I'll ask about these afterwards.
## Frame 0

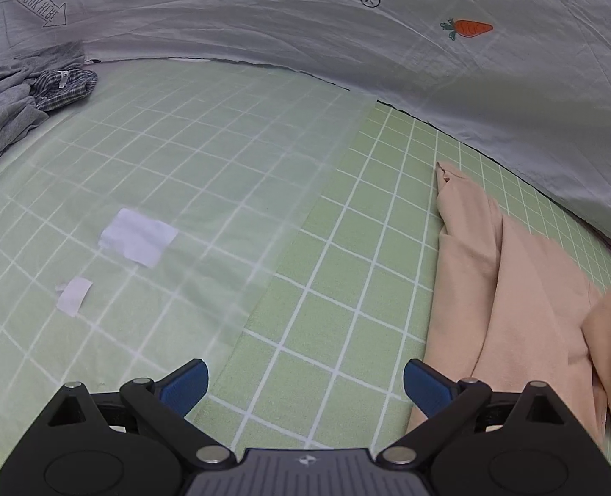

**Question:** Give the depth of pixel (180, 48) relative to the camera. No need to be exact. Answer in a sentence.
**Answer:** The range from the camera to pixel (180, 48) is 44cm.

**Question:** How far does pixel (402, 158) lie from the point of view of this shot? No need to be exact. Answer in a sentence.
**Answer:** Along the camera's viewing axis, pixel (402, 158) is 35cm out.

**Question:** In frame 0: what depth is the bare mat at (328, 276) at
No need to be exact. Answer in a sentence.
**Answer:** The bare mat at (328, 276) has a depth from the camera of 23cm.

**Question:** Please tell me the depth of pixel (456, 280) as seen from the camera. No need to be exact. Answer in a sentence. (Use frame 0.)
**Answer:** In camera coordinates, pixel (456, 280) has a depth of 23cm.

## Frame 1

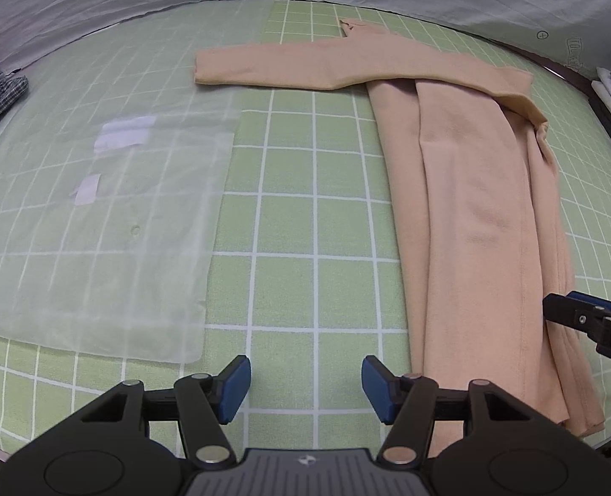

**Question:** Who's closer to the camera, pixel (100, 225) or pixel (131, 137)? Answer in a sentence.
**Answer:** Pixel (100, 225) and pixel (131, 137) differ in depth, and the closer of them is pixel (100, 225).

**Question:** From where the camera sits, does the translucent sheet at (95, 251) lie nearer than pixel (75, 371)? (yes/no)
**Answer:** no

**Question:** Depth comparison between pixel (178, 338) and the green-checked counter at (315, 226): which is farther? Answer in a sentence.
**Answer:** Depth comparison of pixel (178, 338) and the green-checked counter at (315, 226): the farther is the green-checked counter at (315, 226).

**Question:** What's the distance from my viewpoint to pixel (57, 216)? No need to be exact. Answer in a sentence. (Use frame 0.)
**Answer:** Measured from the camera, pixel (57, 216) is 21cm away.

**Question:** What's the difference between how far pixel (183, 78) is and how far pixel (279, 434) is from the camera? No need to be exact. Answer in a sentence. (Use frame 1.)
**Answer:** Measured from the camera, pixel (183, 78) sits behind pixel (279, 434) by 14cm.

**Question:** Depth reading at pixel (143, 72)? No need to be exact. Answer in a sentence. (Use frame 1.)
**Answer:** The z-distance from the camera to pixel (143, 72) is 29cm.

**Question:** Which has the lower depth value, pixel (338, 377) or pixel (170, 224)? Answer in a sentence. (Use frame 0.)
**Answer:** Between pixel (170, 224) and pixel (338, 377), the nearer to the camera turns out to be pixel (338, 377).

